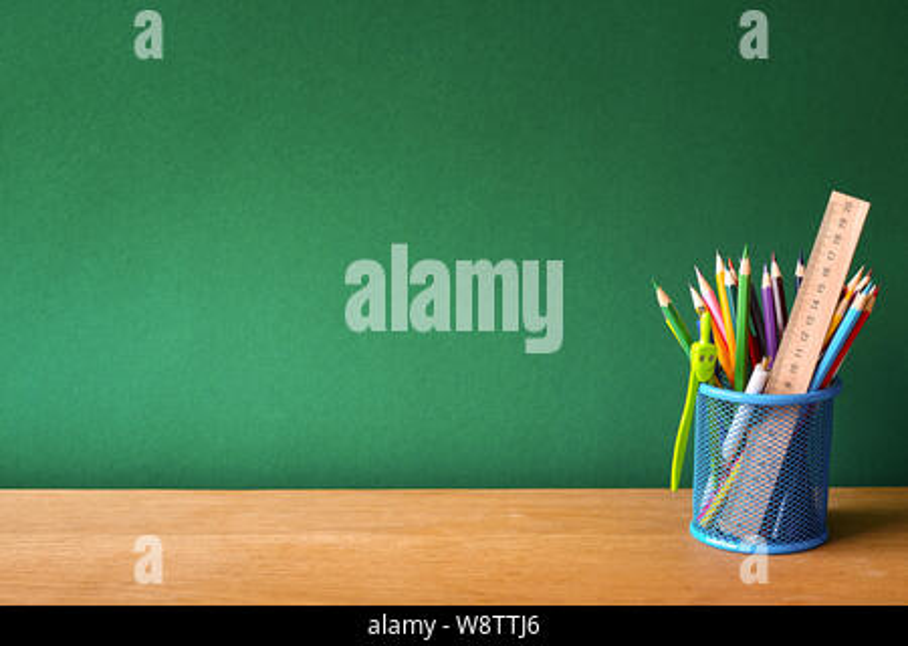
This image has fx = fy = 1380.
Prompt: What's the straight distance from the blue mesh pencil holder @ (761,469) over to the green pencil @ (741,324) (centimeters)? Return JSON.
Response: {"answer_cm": 8.3}

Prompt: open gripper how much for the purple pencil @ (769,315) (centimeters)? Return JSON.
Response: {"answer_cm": 0.6}

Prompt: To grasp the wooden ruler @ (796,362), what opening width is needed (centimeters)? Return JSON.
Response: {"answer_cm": 2.2}

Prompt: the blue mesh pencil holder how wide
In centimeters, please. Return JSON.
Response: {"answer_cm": 8.8}

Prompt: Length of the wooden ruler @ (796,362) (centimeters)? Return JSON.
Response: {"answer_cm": 20.3}

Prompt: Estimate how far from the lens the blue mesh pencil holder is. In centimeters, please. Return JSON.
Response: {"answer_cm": 77.8}

